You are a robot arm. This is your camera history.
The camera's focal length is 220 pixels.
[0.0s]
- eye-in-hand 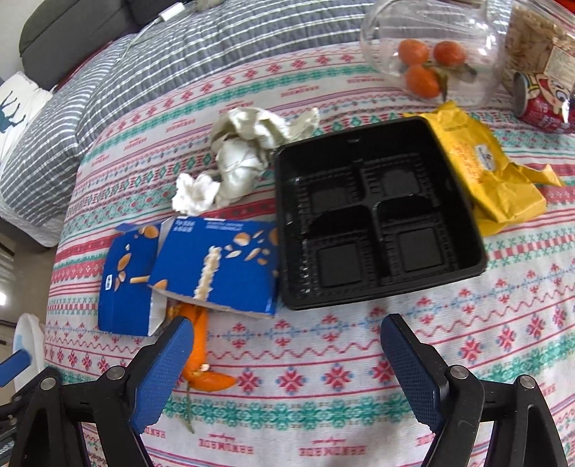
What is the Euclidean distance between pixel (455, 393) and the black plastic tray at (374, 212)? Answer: 10.8 cm
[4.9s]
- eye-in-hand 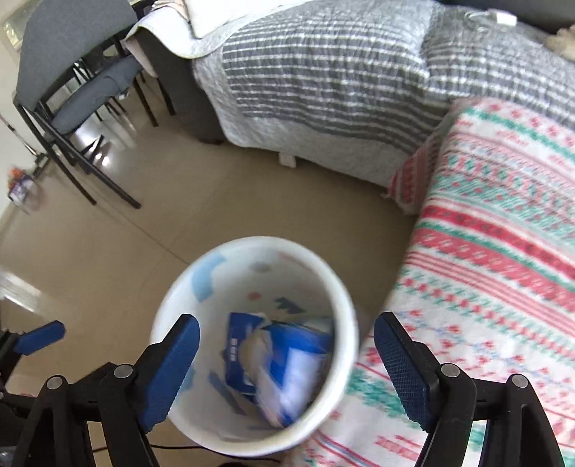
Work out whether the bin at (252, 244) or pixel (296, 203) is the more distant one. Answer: pixel (296, 203)
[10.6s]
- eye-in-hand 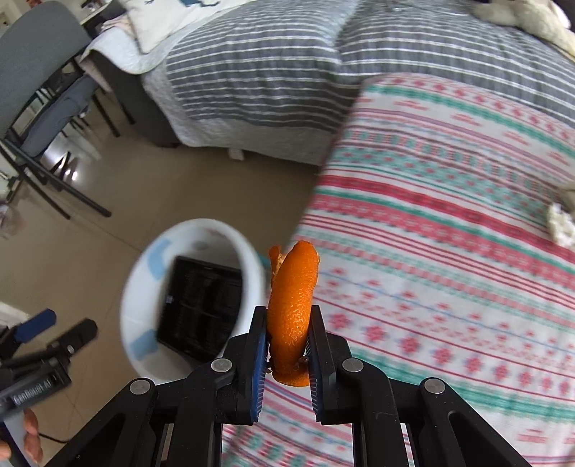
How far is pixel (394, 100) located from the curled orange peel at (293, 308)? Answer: 26.5 cm
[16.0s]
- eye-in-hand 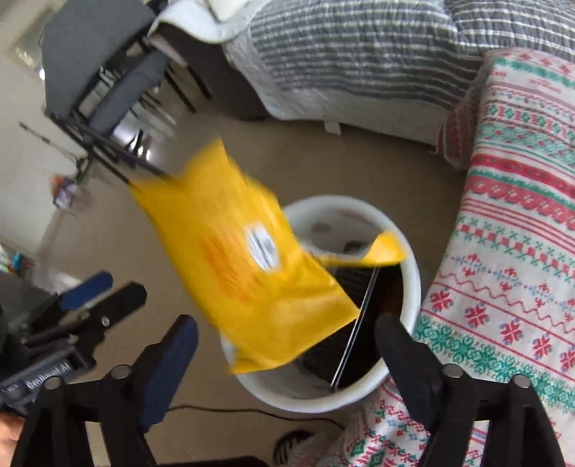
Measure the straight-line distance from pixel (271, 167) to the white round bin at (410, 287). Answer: 70.2 cm
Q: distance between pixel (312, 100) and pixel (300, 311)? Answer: 55.5 cm
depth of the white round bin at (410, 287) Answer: 17.0 cm
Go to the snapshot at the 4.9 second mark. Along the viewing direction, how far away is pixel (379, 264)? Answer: 52.0 cm
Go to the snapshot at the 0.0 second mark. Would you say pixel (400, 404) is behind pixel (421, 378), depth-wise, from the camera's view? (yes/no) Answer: yes
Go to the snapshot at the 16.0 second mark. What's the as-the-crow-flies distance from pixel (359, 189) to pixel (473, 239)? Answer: 45.8 cm
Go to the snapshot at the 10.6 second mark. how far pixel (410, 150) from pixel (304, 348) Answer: 20.4 cm
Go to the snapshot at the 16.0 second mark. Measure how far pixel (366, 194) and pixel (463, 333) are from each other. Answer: 48.5 cm
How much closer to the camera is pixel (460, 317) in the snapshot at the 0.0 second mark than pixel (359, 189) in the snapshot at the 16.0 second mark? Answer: 47.7 cm
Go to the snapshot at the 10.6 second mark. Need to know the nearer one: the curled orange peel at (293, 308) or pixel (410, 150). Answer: the curled orange peel at (293, 308)
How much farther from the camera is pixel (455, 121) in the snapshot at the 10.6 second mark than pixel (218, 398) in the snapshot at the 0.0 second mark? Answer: 6.5 cm
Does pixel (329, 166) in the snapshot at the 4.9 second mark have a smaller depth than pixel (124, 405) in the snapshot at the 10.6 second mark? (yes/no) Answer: no
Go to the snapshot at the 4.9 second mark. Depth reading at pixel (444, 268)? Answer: 17.7 cm
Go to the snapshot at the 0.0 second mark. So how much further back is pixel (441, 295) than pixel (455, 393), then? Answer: 7.4 cm
